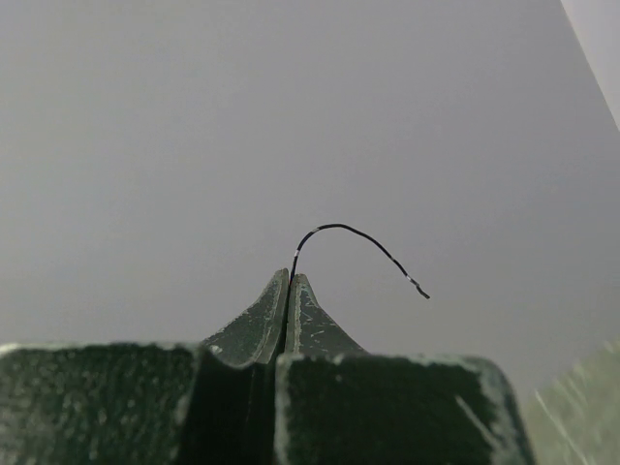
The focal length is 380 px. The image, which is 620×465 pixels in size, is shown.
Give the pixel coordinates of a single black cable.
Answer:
[358, 232]

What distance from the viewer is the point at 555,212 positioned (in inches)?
26.17

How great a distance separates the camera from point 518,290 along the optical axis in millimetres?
678

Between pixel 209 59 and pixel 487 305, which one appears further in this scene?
pixel 487 305

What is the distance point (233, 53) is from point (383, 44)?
0.738 feet

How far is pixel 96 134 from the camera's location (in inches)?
20.88

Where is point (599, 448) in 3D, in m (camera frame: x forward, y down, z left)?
(0.569, 0.322, -0.439)

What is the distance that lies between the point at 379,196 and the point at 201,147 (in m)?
0.288

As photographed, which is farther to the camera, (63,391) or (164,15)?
(164,15)

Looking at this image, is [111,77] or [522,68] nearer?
[111,77]

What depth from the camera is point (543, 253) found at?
67.4 cm

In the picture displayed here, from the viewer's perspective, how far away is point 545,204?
0.660m

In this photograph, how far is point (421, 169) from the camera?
62.0 centimetres

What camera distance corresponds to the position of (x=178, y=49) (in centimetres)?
52.0

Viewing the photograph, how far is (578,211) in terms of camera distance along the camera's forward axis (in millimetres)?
670

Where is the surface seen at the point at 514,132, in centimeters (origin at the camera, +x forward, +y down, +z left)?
(63.1, -17.3, -34.6)

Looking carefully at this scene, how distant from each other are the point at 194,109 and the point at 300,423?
578 mm

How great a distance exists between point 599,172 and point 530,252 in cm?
18.5
